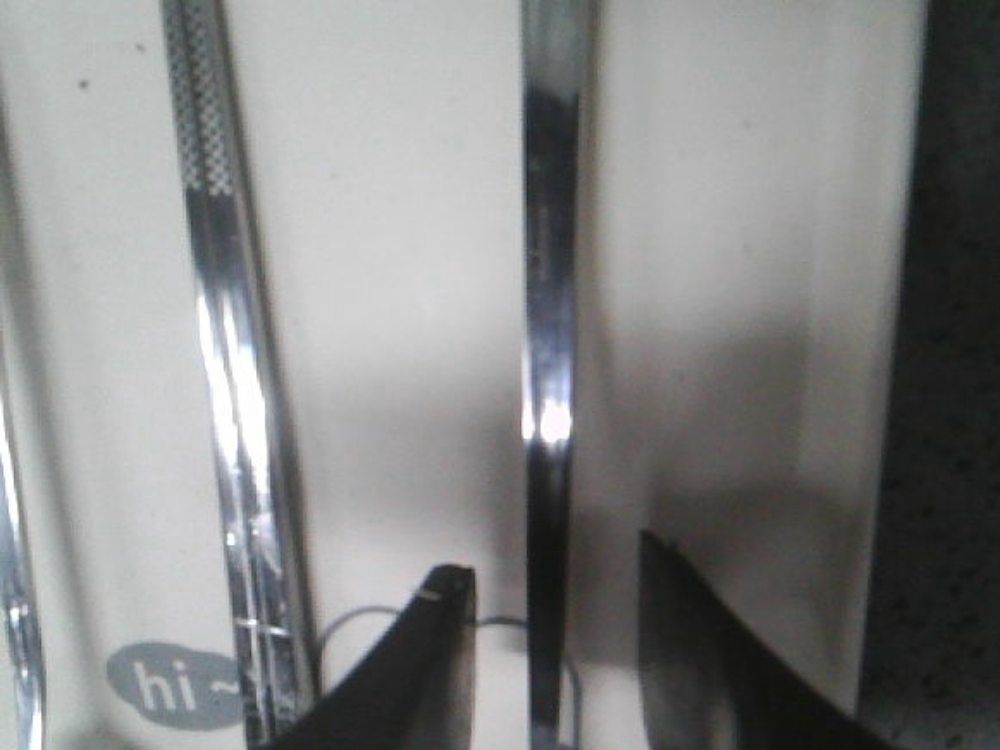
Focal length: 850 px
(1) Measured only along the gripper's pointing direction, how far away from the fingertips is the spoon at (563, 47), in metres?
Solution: 0.021 metres.
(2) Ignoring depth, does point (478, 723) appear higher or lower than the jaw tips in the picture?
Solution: Lower.
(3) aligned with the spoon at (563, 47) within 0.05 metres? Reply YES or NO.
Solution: NO.
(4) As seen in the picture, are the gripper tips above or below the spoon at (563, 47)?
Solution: Below.
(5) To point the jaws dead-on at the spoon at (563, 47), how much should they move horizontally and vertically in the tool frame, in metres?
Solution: Left by 0.001 metres / up by 0.074 metres.
